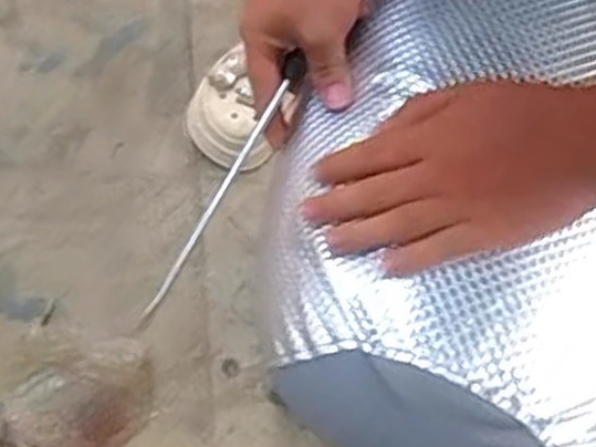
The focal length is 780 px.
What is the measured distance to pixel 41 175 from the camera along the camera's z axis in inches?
34.29

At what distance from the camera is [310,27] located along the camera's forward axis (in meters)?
0.49

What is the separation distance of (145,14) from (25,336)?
17.65 inches

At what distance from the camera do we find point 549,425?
1.496 feet

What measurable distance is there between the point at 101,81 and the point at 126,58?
0.05m

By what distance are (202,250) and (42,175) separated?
20.8cm

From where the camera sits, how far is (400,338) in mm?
459

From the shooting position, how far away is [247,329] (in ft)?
2.79

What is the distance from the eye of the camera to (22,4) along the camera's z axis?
3.135 ft

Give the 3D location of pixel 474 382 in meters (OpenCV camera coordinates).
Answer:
(0.092, 0.083, 0.453)

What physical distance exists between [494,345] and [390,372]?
0.192 ft

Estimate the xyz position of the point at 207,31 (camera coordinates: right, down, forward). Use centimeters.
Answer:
(-11.7, -24.7, 98.1)

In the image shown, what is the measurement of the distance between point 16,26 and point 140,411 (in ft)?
1.66

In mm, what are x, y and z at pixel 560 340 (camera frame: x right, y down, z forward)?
(143, 63, 475)

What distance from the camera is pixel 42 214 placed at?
33.44 inches

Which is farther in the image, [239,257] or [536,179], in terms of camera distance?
[239,257]

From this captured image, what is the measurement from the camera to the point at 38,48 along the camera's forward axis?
3.070ft

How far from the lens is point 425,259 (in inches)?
18.35

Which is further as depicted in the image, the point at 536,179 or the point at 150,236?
the point at 150,236

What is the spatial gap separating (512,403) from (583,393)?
4.6cm
